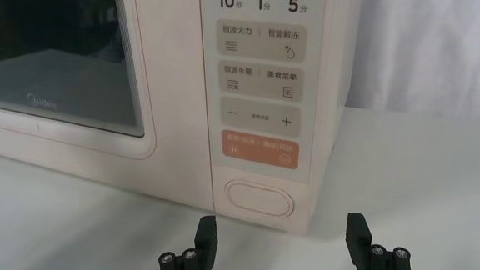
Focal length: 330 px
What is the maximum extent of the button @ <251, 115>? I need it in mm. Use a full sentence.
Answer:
The span of the button @ <251, 115> along its longest direction is 59 mm.
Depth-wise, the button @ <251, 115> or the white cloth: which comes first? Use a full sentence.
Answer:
Of the button @ <251, 115> and the white cloth, the shallower in depth is the button.
